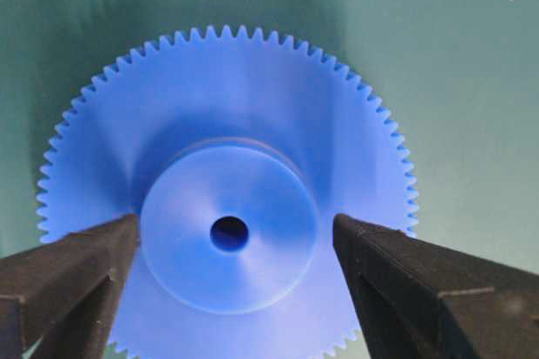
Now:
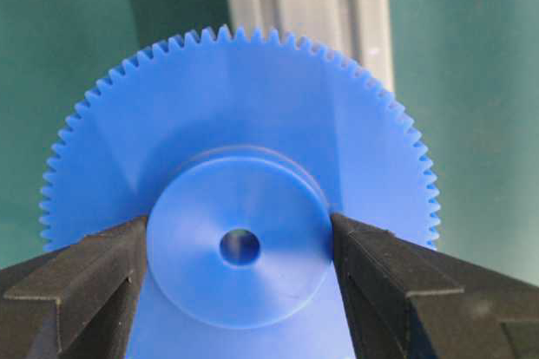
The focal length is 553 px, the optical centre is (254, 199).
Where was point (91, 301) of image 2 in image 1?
on the gripper
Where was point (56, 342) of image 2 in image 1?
on the gripper
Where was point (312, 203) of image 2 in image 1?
moved
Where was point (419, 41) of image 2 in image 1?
out of view
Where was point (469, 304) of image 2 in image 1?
on the gripper
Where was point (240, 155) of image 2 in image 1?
moved
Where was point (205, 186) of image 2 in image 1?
moved
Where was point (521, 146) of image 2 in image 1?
out of view
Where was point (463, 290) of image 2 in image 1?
on the gripper
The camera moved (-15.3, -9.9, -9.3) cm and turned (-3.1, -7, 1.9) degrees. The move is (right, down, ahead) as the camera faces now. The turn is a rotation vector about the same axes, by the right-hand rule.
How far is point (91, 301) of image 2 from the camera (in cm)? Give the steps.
Same point in image 1: it moves with the camera, so can't triangulate
Depth by eye: about 11.3 cm
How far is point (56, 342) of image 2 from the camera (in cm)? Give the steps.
Same point in image 1: it moves with the camera, so can't triangulate
Depth by eye: about 9.7 cm
